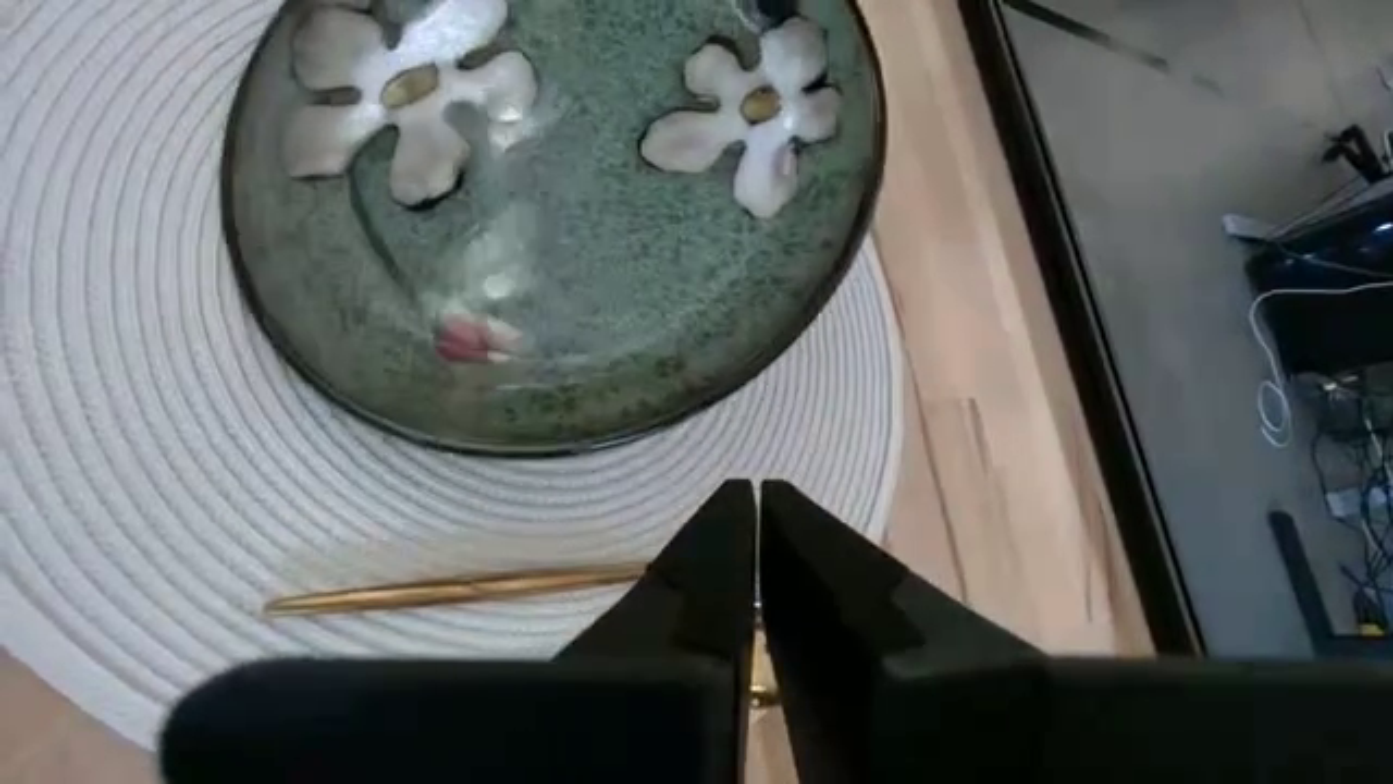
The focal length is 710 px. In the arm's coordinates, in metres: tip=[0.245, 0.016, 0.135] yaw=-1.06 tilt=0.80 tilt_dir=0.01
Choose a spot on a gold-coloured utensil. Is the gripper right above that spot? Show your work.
Gold-coloured utensil: pixel (525, 584)
Where the gripper would land: (525, 579)
Gap right in the image: about 0.000 m
Gap up in the image: about -0.002 m
Image right, in the arm's axes = (cos(yaw), sin(yaw)) = (cos(-1.06), sin(-1.06)) = (0.489, -0.872)
Image up, in the arm's axes = (-sin(yaw), cos(yaw)) = (0.872, 0.489)
Move = gap right * image right + gap up * image up = 0.000 * (0.489, -0.872) + (-0.002) * (0.872, 0.489) = (-0.002, -0.001) m
New position = tip + move = (0.245, 0.016) + (-0.002, -0.001) = (0.243, 0.015) m
Length of the move = sqrt((-0.002)^2 + (-0.001)^2) = 0.002 m
Lined up (within 0.02 m)? 0.002 < 0.02, so yes
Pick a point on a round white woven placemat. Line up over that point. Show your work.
Round white woven placemat: pixel (205, 497)
Where the gripper would land: (525, 579)
Gap right in the image: about -0.096 m
Gap up in the image: about 0.019 m
Image right, in the arm's axes = (cos(yaw), sin(yaw)) = (cos(-1.06), sin(-1.06)) = (0.489, -0.872)
Image up, in the arm's axes = (-sin(yaw), cos(yaw)) = (0.872, 0.489)
Move = gap right * image right + gap up * image up = -0.096 * (0.489, -0.872) + 0.019 * (0.872, 0.489) = (-0.030, 0.093) m
New position = tip + move = (0.245, 0.016) + (-0.030, 0.093) = (0.215, 0.109) m
Length of the move = sqrt((-0.030)^2 + 0.093^2) = 0.098 m
Already lined up (within 0.02 m)? 0.098 >= 0.02, so no
